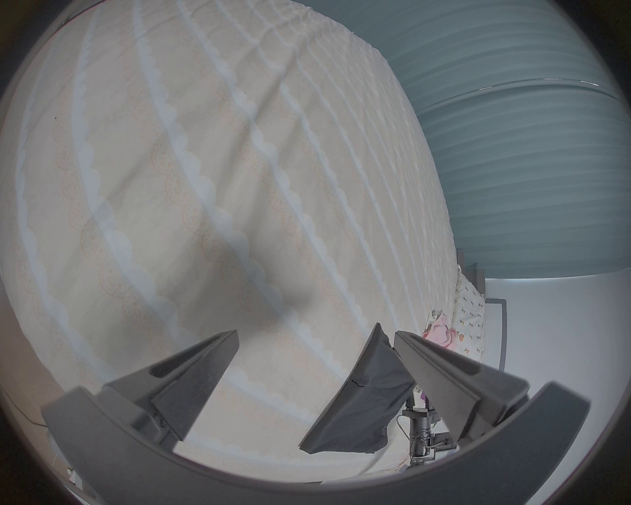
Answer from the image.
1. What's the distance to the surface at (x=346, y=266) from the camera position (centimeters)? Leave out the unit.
22.5
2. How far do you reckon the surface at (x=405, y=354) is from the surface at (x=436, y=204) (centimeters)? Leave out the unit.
84.5
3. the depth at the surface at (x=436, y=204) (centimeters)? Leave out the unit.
68.0
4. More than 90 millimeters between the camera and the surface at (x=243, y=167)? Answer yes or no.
Yes
